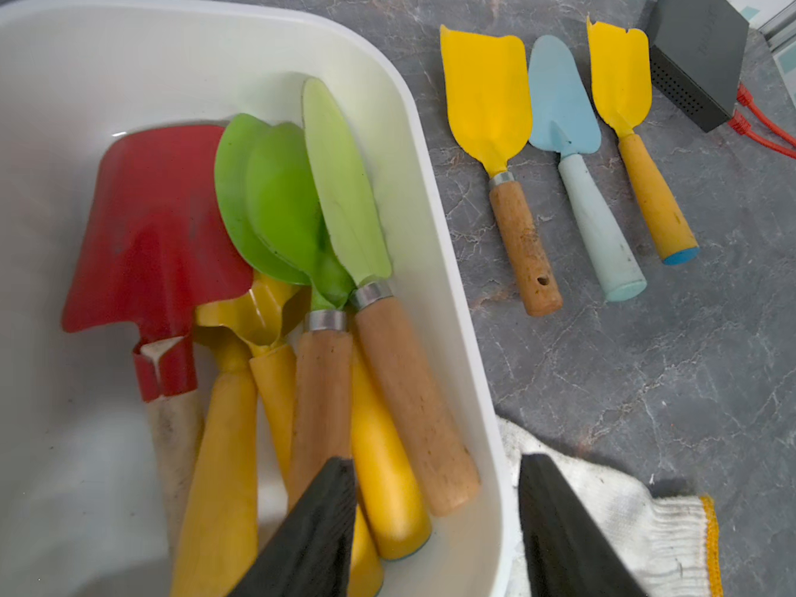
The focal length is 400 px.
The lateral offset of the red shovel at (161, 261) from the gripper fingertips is 4.2 in left.
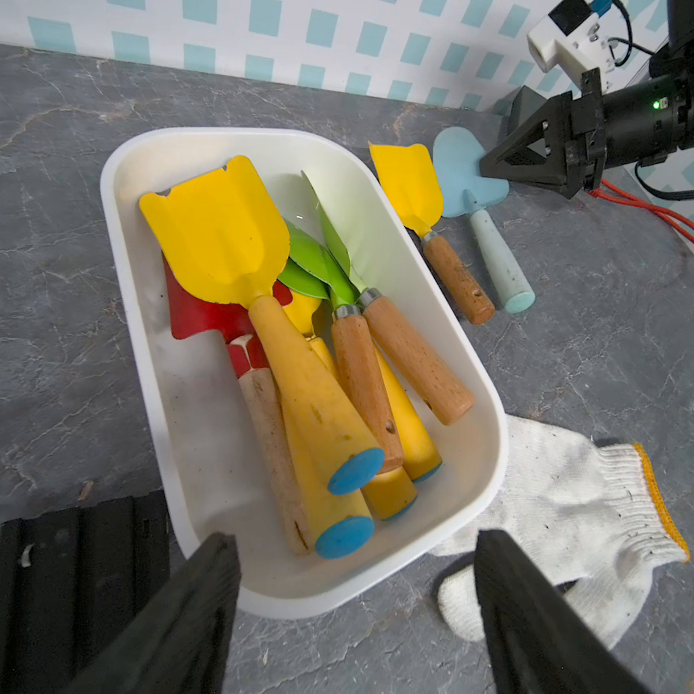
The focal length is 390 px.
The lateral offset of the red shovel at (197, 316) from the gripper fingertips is 3.3 in left.
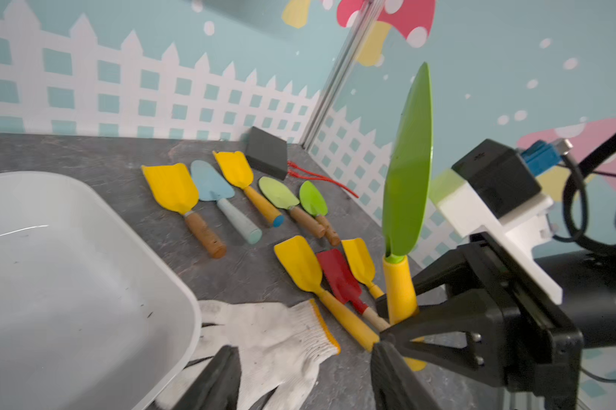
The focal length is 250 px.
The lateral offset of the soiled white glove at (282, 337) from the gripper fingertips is 1.0 in left.
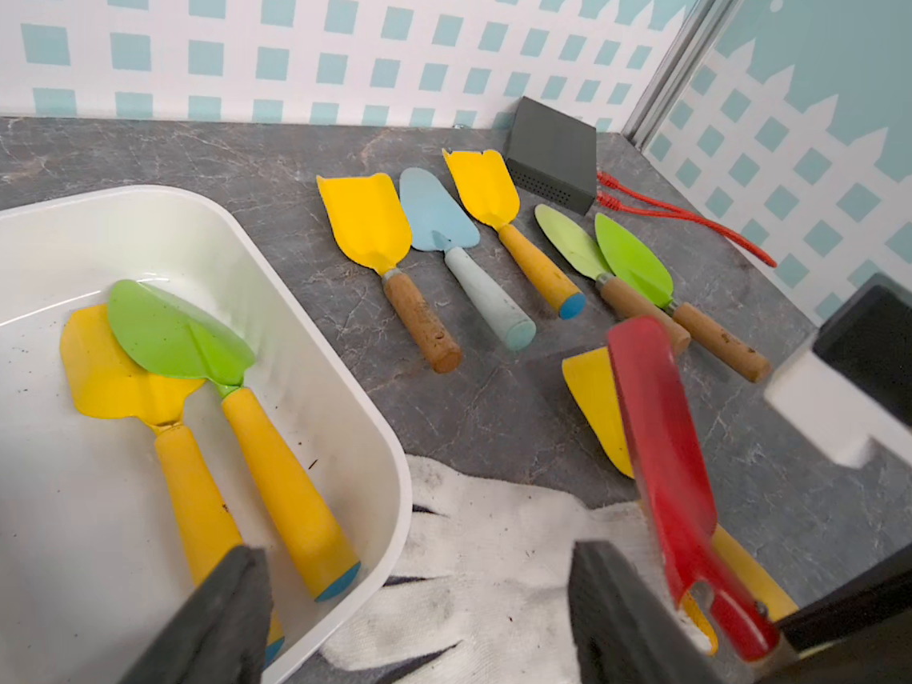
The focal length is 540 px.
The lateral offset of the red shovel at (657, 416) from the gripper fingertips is 3.6 in right.
